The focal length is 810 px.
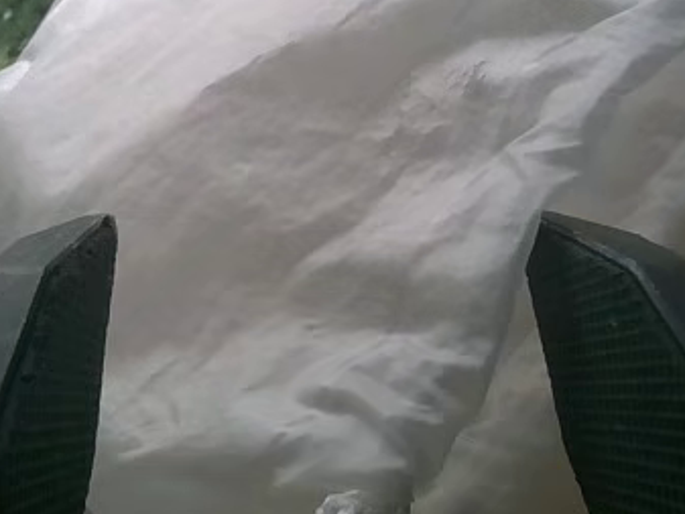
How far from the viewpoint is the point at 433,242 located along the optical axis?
10.8 cm

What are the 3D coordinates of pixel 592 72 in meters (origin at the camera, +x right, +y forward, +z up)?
(0.035, 0.118, 0.027)

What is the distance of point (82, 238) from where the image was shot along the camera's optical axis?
0.276 ft

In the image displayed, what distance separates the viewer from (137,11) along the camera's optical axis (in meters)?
0.222

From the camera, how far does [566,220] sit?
96 mm

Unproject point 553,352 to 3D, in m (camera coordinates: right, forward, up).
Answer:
(0.023, 0.093, -0.010)

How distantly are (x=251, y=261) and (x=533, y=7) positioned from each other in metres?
0.063

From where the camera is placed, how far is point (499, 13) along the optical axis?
0.451 ft

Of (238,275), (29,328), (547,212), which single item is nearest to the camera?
(29,328)

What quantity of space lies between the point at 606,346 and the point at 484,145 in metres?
0.043

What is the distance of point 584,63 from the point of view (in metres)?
0.121

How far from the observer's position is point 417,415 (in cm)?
9.1

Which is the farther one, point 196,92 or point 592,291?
point 196,92

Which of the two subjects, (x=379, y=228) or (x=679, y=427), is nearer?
(x=679, y=427)

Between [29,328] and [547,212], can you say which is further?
[547,212]

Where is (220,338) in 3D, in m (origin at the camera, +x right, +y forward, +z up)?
(-0.019, 0.126, -0.013)

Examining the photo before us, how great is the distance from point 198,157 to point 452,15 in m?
0.055

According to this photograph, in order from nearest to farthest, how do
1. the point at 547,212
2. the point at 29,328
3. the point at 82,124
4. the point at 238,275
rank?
the point at 29,328 < the point at 547,212 < the point at 238,275 < the point at 82,124

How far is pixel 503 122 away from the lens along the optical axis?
0.120 metres

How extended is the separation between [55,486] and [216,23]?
0.149 meters

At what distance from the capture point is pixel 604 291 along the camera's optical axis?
3.32 inches

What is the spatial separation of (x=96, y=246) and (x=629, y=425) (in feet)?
0.186
